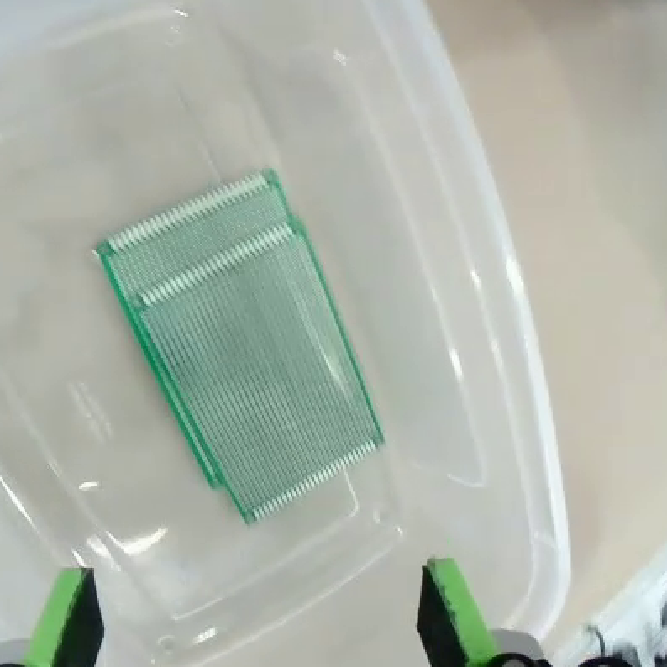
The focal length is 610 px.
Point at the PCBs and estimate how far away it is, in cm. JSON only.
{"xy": [239, 340], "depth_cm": 25.5}
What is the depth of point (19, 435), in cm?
23.8
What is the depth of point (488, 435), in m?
0.22
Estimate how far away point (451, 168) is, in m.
0.17
